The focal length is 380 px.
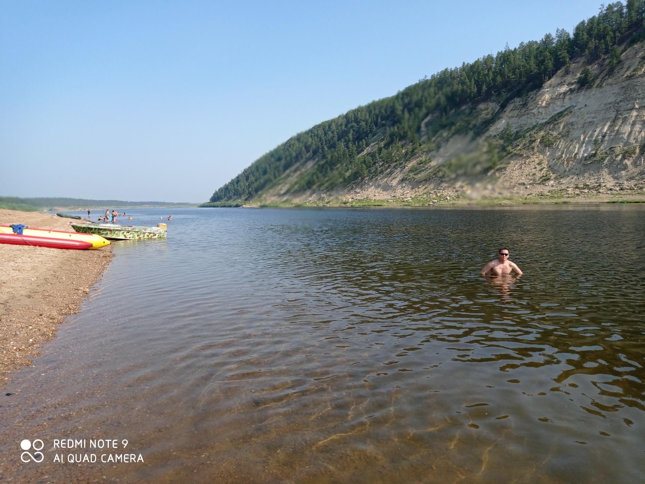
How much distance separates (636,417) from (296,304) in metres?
10.8

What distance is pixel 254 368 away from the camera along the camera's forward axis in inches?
365

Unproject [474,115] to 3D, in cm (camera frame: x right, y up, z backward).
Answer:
(2791, 2329, -6906)

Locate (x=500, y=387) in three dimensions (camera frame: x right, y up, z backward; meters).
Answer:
(3.81, -3.11, -8.06)

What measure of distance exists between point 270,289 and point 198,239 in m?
29.6

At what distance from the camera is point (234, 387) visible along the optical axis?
8.29 meters

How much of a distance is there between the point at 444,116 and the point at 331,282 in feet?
195

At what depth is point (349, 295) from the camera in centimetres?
1644

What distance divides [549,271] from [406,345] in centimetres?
1322

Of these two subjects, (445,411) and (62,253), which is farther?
(62,253)

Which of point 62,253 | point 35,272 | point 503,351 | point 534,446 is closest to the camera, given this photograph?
point 534,446

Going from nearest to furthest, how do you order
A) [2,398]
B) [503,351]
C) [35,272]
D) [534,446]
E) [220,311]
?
[534,446] < [2,398] < [503,351] < [220,311] < [35,272]

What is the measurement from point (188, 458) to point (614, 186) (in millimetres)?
97030

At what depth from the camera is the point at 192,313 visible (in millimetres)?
14078

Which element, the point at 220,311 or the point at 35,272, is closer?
the point at 220,311

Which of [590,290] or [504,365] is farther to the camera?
[590,290]

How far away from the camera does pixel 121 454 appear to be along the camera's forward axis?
618 centimetres

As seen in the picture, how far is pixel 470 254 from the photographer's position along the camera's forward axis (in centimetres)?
2555

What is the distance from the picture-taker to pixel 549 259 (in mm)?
22906

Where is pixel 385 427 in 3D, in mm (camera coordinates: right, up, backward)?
(1118, -3312, -6711)

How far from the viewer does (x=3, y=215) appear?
56.6 metres

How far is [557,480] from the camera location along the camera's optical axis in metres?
5.36

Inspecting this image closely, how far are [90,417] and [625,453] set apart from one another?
30.4ft
